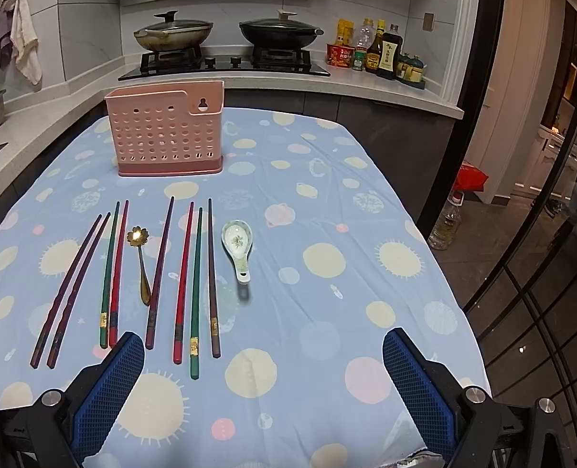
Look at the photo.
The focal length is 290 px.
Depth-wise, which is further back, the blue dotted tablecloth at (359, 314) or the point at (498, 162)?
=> The point at (498, 162).
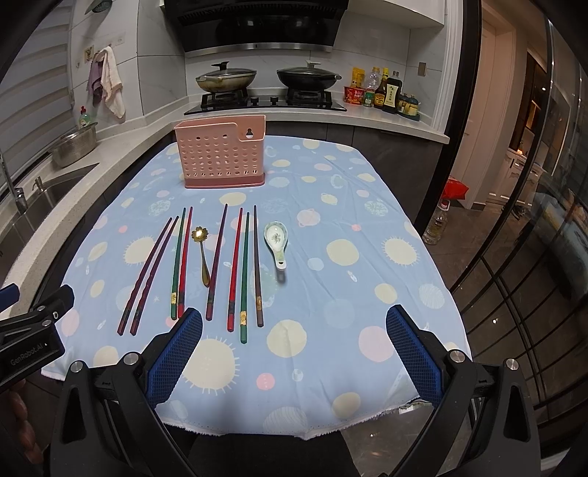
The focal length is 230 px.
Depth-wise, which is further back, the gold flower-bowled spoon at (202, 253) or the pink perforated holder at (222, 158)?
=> The pink perforated holder.
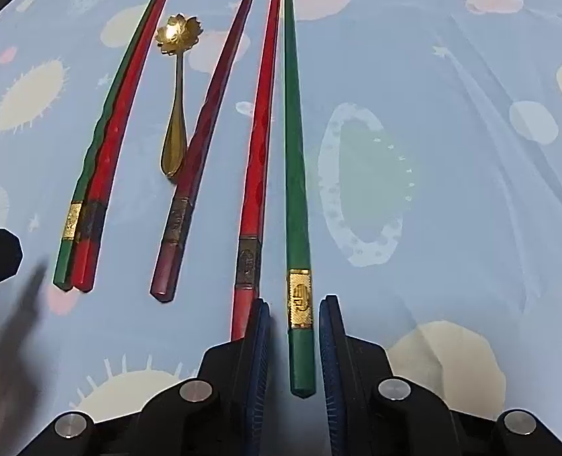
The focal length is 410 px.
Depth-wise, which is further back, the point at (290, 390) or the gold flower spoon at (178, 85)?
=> The gold flower spoon at (178, 85).
